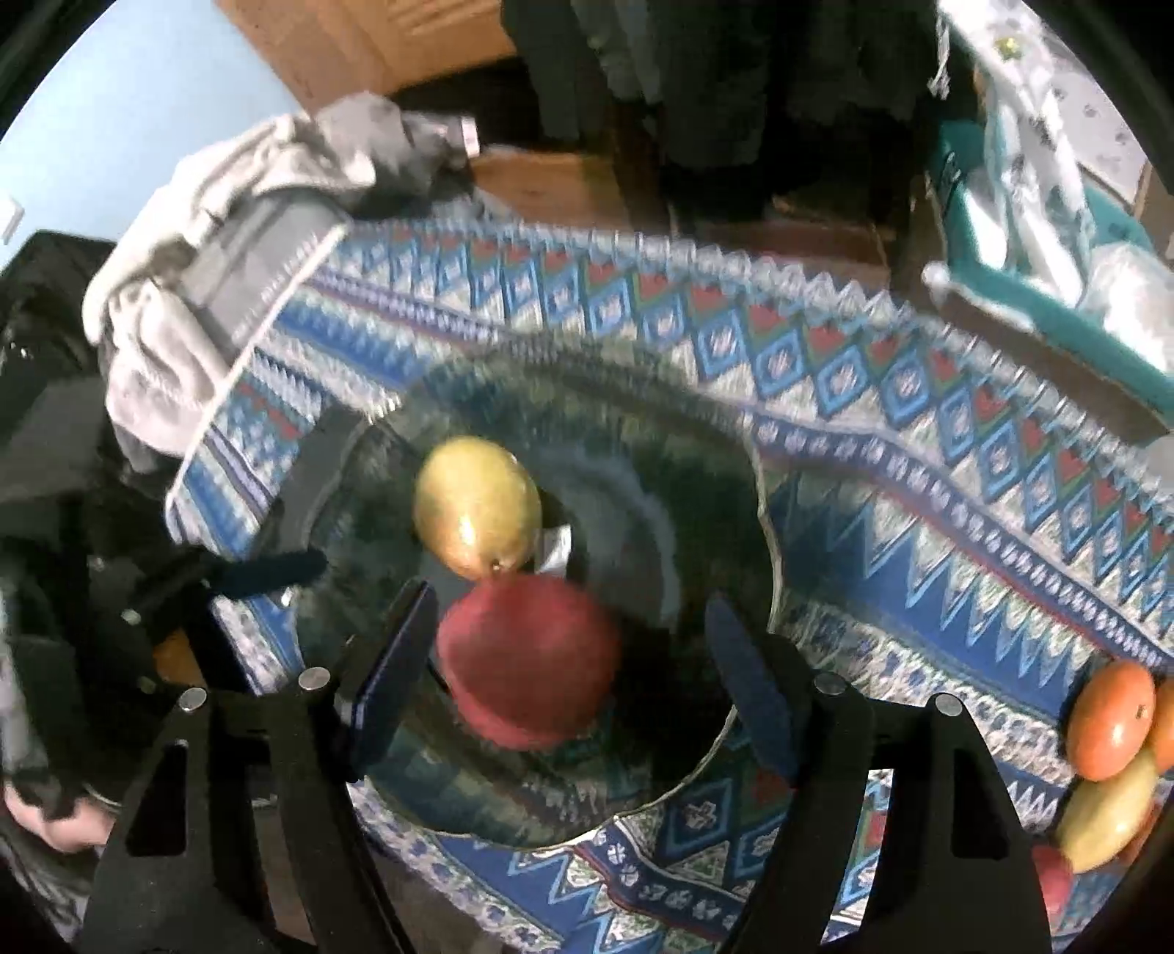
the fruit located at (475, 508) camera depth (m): 0.185
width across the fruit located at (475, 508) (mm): 64
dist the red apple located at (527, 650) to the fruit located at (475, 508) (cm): 6.7
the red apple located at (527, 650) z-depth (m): 0.141
